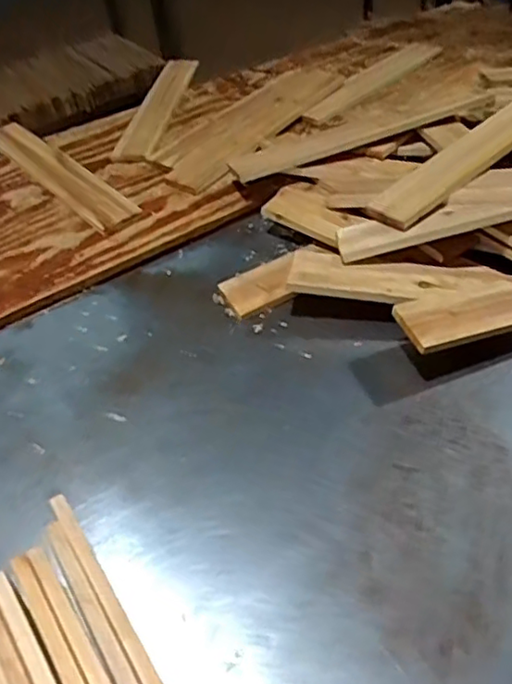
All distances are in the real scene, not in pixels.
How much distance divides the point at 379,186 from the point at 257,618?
676 millimetres

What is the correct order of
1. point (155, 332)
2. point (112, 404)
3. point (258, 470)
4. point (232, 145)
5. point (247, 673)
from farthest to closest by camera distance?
point (232, 145) → point (155, 332) → point (112, 404) → point (258, 470) → point (247, 673)

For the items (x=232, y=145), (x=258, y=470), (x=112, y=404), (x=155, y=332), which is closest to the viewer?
(x=258, y=470)

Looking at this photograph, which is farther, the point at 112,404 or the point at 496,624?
the point at 112,404

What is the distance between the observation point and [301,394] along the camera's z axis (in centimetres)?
79.4

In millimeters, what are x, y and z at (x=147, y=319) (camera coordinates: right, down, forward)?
(-155, -33, 898)

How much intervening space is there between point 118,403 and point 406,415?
0.359m

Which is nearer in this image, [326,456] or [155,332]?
[326,456]

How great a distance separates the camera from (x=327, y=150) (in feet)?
3.575

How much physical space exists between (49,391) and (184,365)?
175mm

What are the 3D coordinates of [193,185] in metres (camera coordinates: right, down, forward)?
(-0.115, -0.285, 1.125)

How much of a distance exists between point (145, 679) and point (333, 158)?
837 mm

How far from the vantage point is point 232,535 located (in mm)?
677

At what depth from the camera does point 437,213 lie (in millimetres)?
858

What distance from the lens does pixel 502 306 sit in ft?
2.596

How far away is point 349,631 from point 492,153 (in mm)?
690

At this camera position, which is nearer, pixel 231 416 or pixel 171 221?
pixel 231 416

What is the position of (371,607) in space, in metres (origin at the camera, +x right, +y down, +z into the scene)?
(0.112, 0.255, 0.610)

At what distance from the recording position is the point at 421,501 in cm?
67.8

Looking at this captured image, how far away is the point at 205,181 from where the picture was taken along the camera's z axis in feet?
3.671

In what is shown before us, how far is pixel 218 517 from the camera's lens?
2.272 ft

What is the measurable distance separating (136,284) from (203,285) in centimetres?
10.4

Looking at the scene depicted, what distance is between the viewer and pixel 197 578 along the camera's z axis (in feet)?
2.139
